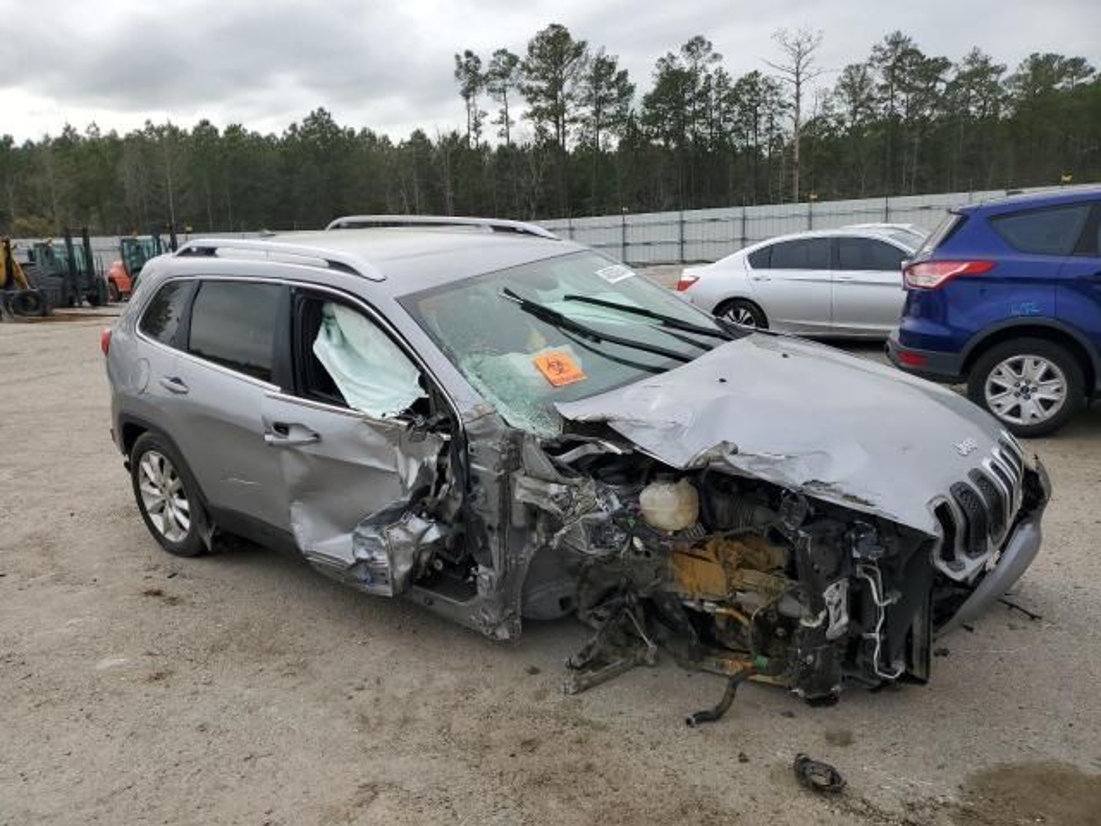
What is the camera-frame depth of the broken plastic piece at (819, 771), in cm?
275.8
